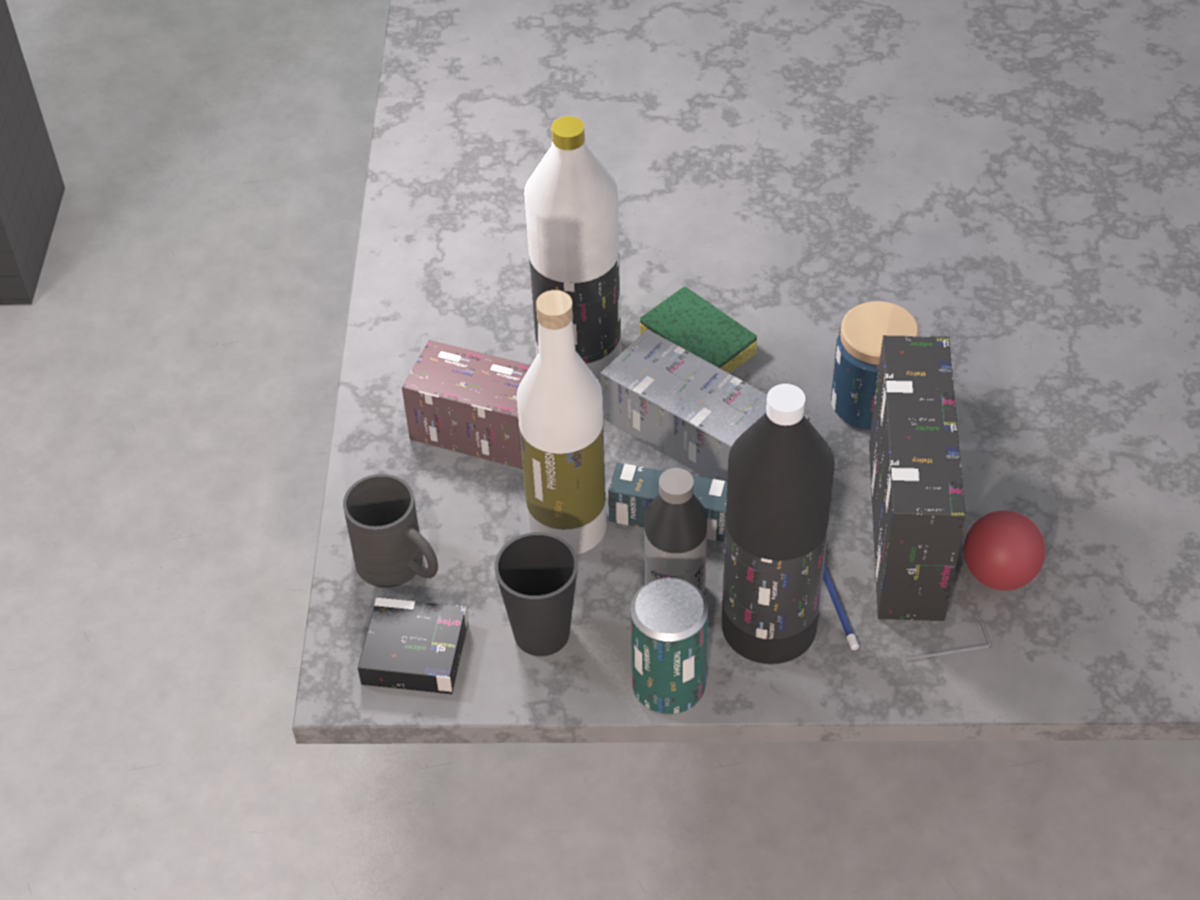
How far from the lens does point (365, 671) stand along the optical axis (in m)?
1.691

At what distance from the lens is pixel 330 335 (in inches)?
114.05

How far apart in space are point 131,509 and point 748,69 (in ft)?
3.553

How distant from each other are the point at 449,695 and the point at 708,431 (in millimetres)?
354

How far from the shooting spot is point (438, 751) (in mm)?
2412

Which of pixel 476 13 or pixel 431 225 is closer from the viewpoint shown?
pixel 431 225

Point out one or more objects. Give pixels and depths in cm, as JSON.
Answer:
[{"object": "ball", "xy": [1004, 550], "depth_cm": 170.8}, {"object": "cup", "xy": [538, 576], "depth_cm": 172.2}]

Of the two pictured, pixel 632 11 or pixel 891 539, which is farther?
pixel 632 11

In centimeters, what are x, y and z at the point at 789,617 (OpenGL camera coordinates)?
(16.6, -14.7, -166.1)

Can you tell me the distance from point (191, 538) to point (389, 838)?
22.32 inches

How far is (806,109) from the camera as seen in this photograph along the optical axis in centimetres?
221.7

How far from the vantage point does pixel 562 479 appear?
5.620ft

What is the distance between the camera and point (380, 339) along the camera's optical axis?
1.991 metres

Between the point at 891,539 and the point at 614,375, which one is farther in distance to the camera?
the point at 614,375

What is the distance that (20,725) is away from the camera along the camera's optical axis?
8.047 feet

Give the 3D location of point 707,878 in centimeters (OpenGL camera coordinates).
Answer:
(13.0, -51.8, -228.7)

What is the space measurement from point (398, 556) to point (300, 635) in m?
0.827

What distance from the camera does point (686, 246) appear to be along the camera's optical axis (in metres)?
2.071
